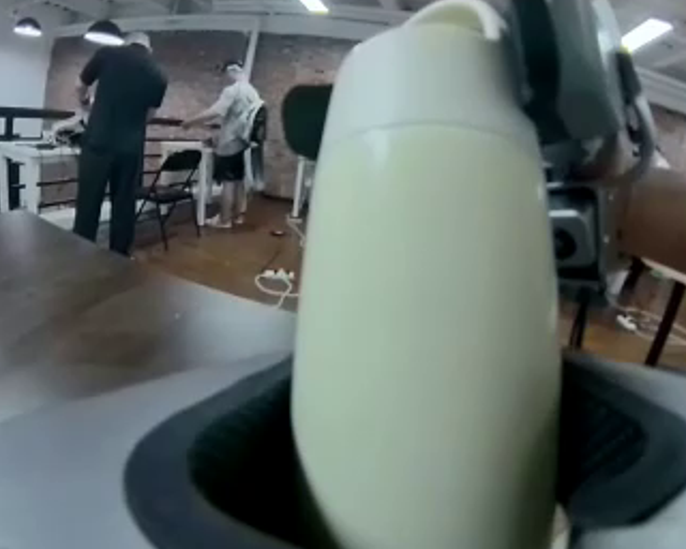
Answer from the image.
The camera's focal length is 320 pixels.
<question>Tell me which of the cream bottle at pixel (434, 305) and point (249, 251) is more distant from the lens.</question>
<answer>point (249, 251)</answer>
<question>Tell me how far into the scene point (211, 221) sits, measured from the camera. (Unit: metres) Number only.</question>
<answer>2.95</answer>
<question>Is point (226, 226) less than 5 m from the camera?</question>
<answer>yes</answer>
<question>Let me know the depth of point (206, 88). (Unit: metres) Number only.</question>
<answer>3.63</answer>
